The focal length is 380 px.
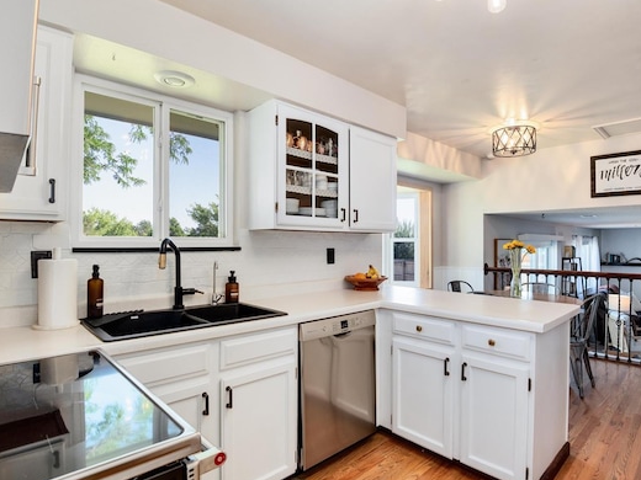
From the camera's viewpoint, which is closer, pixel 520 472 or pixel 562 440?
pixel 520 472

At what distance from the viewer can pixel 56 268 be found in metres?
1.65

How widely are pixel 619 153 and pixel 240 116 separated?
12.5 ft

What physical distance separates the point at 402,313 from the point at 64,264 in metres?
1.77

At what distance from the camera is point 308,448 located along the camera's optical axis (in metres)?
2.00

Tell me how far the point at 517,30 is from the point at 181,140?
204 centimetres

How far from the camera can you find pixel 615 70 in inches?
95.9

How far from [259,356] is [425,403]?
106 cm

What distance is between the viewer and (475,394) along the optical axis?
1.95 metres

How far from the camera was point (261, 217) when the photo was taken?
95.1 inches

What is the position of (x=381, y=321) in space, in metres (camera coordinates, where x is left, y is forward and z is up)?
(-0.40, 2.40, -0.53)

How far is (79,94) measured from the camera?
1969 mm

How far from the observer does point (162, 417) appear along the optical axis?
0.82 m

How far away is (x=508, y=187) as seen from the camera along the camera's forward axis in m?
4.62

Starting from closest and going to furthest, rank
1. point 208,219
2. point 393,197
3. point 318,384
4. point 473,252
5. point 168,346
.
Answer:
point 168,346
point 318,384
point 208,219
point 393,197
point 473,252

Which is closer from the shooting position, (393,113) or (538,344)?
(538,344)

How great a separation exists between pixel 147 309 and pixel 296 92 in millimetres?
1568

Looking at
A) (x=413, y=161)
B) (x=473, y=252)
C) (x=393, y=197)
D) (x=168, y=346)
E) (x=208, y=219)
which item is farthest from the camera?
(x=473, y=252)

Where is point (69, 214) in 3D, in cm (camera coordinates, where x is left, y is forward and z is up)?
(122, 187, 12)

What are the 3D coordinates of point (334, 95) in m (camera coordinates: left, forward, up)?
(-0.10, 2.64, 1.02)

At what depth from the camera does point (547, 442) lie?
6.34 feet

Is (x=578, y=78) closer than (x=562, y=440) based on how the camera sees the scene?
No

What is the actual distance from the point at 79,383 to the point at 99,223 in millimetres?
1249
